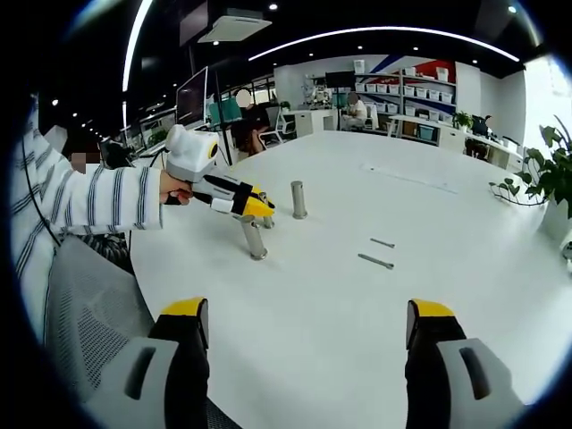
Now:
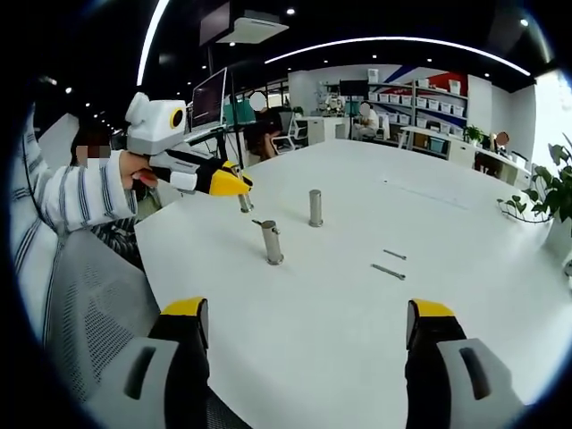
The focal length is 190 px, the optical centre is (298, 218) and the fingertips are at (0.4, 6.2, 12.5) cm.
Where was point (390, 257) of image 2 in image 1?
[377, 246]
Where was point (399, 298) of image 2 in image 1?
[388, 288]
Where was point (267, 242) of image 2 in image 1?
[248, 237]
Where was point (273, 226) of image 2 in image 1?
[253, 220]
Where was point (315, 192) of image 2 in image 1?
[297, 183]
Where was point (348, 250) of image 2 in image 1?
[333, 241]
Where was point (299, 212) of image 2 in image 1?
[283, 204]
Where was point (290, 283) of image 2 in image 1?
[277, 279]
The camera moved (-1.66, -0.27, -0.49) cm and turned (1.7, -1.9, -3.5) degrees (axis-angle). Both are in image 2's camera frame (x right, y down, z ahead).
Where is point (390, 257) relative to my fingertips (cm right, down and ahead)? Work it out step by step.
Match in image 1: (377, 246)
Lens distortion: small
Without the rotation = (377, 246) rotated by (-1.7, 1.9, 3.5) degrees = (383, 257)
Parallax in x = 383 - 390 = -7 px, too small to triangulate
Depth by eye ≈ 25.7 cm
Right of the camera ≈ 13.8 cm
Down from the camera ≈ 5.9 cm
Offset = (right, down, depth) - fingertips = (13.8, 5.9, 25.7) - (0.4, 6.2, 12.5) = (13.4, -0.3, 13.2) cm
If I closed now, would that point be between the fingertips? no
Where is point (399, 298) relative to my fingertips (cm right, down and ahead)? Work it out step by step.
Match in image 1: (388, 288)
Lens distortion: too large to triangulate
Depth by eye ≈ 19.5 cm
Right of the camera ≈ 12.4 cm
Down from the camera ≈ 9.9 cm
Offset = (right, down, depth) - fingertips = (12.4, 9.9, 19.5) - (0.4, 6.2, 12.5) = (12.0, 3.7, 7.0) cm
If I closed now, would that point be between the fingertips? no
